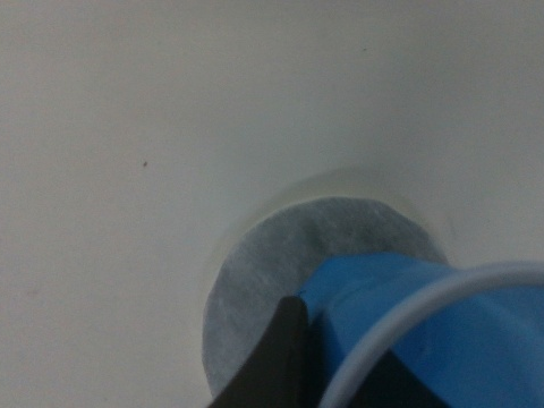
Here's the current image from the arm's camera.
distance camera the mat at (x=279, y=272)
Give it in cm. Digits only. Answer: 18.1
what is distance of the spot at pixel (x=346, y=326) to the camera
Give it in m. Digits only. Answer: 0.098
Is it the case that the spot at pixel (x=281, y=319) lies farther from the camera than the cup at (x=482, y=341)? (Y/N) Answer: N
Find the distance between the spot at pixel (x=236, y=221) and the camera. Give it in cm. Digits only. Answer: 17.8
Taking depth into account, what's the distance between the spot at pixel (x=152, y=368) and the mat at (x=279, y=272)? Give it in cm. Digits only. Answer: 5.3
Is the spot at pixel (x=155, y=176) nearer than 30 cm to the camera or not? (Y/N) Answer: Y
